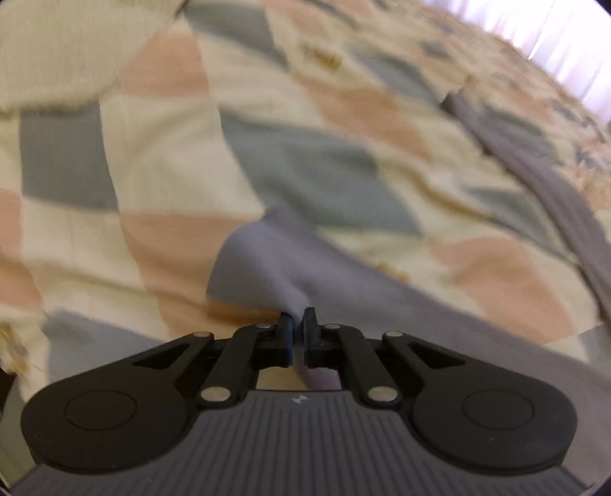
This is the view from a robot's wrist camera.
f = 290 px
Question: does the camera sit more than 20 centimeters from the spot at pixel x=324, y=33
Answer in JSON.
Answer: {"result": true}

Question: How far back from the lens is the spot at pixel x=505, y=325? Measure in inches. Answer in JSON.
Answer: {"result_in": 8.2}

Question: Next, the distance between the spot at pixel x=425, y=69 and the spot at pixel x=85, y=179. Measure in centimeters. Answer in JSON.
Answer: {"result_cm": 53.0}

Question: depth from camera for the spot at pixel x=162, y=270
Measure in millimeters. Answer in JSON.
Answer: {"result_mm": 184}

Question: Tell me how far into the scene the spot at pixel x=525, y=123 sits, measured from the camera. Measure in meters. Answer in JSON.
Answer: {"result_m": 0.395}

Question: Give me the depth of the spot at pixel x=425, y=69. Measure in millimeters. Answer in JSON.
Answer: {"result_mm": 408}

